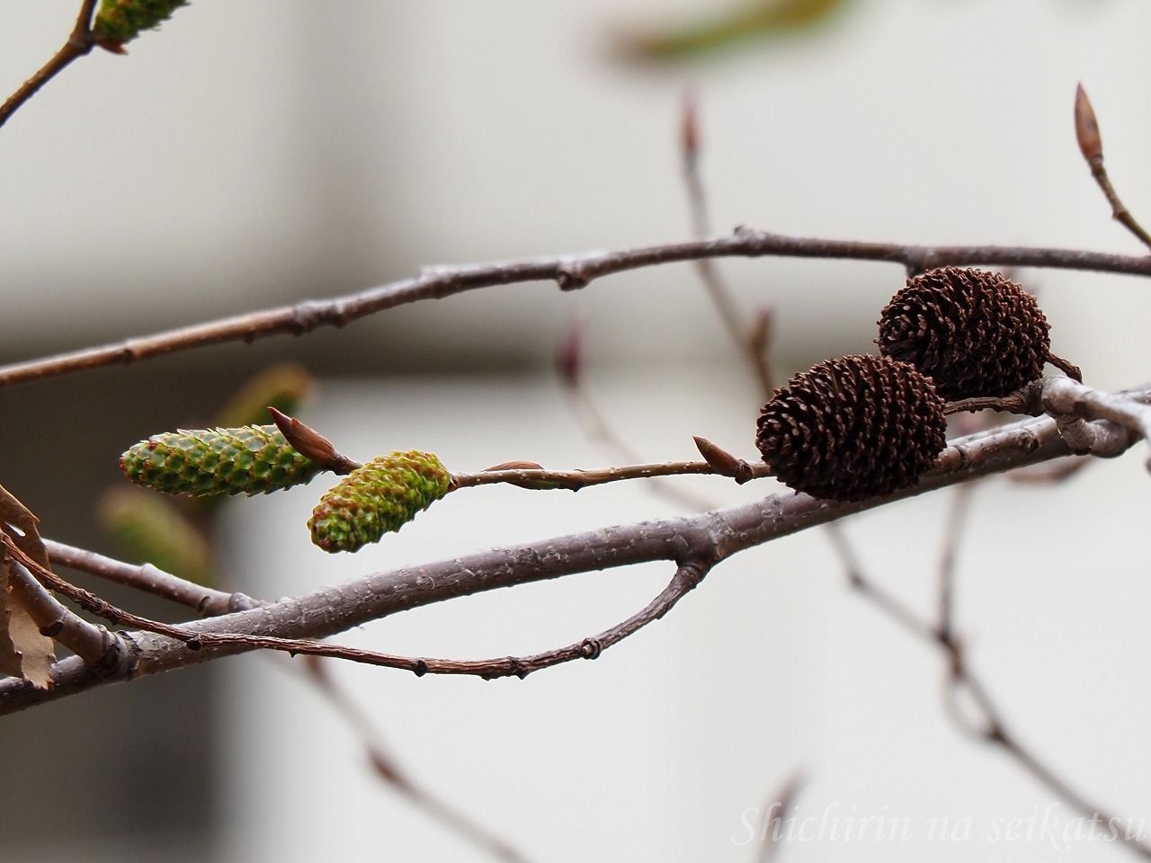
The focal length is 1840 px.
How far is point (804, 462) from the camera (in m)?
0.186
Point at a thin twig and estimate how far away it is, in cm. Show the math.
Position in the image: (374, 656)
Opposite edges: (12, 553), (662, 616)
Apparent size = √((662 - 12)² + (616 - 553)²) = 653 px
Actual size ≈ 6.8 cm
Depth = focal length · actual size / apparent size = 1840 · 6.8 / 653 = 19.2 cm
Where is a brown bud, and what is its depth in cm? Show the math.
Position in the image: (311, 443)
Opposite edges: (268, 411), (350, 472)
Apparent size = √((350 - 268)² + (472 - 411)²) = 102 px
Actual size ≈ 1.1 cm
Depth = focal length · actual size / apparent size = 1840 · 1.1 / 102 = 19.8 cm
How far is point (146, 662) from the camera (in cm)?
20.6
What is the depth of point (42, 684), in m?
0.198
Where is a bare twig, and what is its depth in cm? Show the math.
Position in the image: (592, 475)
Opposite edges: (451, 480), (769, 468)
Apparent size = √((769 - 451)² + (480 - 468)²) = 318 px
Actual size ≈ 3.4 cm
Depth = focal length · actual size / apparent size = 1840 · 3.4 / 318 = 19.7 cm
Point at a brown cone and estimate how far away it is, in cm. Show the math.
Position in the image: (852, 430)
Opposite edges: (755, 440), (944, 418)
Apparent size = √((944 - 755)² + (440 - 418)²) = 190 px
Actual size ≈ 1.9 cm
Depth = focal length · actual size / apparent size = 1840 · 1.9 / 190 = 18.4 cm
